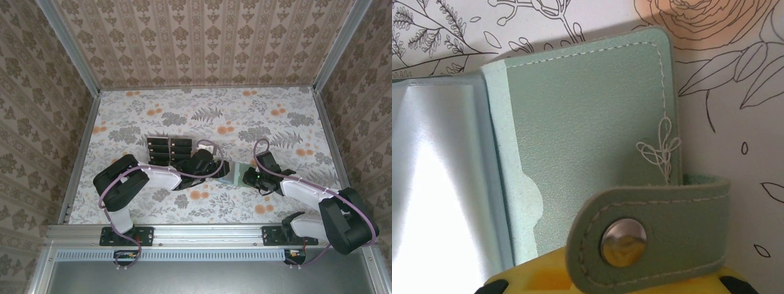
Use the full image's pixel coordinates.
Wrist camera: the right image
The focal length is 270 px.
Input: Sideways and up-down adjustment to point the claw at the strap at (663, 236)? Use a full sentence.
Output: In the wrist camera view, aligning the jaws with the strap at (663, 236) takes a move of 0.4 in to the right and 1.2 in up.
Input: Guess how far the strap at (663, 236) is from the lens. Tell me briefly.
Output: The depth of the strap at (663, 236) is 2.2 in.
